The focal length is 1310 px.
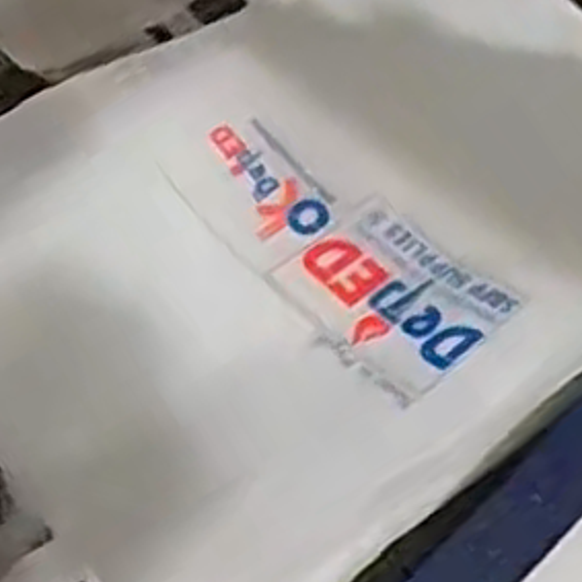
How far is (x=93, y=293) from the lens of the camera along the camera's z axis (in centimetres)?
71.7

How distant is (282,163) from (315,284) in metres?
0.086

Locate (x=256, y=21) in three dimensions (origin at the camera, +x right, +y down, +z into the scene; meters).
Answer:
(-0.022, -0.167, 0.810)

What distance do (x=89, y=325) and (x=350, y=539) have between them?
7.04 inches

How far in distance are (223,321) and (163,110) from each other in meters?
0.143

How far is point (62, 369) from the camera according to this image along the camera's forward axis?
0.694 metres

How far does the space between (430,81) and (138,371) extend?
0.253m

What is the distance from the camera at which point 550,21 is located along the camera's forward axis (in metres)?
0.837

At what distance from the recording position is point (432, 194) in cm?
76.9

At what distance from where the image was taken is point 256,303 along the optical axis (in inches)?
28.39

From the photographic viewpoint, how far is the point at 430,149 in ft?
2.557

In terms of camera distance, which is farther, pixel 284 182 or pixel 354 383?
pixel 284 182

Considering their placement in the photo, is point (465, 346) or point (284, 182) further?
point (284, 182)

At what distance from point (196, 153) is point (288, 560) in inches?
9.87

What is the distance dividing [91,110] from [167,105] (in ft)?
0.145

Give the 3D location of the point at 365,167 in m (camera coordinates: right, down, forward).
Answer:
(0.044, -0.073, 0.775)

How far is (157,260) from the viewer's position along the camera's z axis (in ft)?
2.399

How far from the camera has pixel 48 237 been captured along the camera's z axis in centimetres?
73.3

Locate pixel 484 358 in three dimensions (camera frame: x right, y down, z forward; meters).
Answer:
(0.100, 0.035, 0.675)

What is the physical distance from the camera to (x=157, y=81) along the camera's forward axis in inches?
30.83
